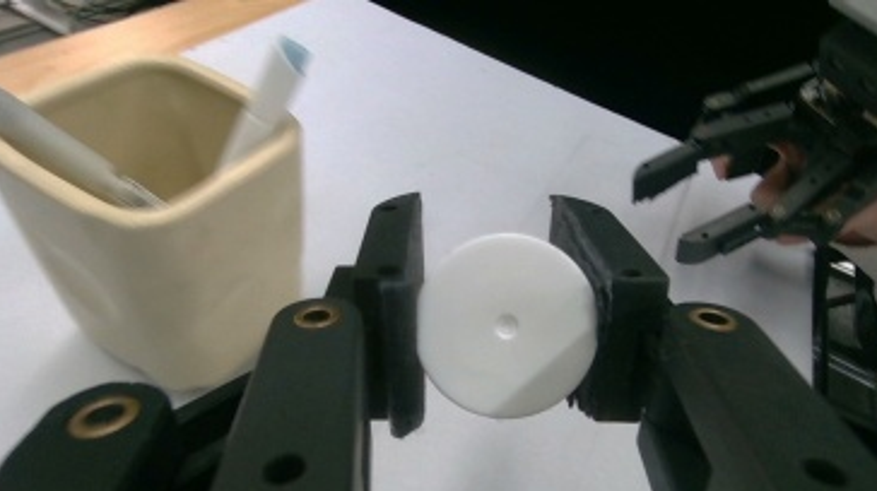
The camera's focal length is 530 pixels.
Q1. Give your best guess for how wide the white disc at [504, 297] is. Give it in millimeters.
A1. 30 mm

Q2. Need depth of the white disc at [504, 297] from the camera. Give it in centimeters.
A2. 9.0 cm

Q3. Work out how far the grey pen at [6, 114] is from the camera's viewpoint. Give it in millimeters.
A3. 158 mm

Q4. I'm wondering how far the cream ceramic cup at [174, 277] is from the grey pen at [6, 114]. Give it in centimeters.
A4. 6.9 cm

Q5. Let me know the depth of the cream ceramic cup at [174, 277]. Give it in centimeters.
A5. 16.8 cm

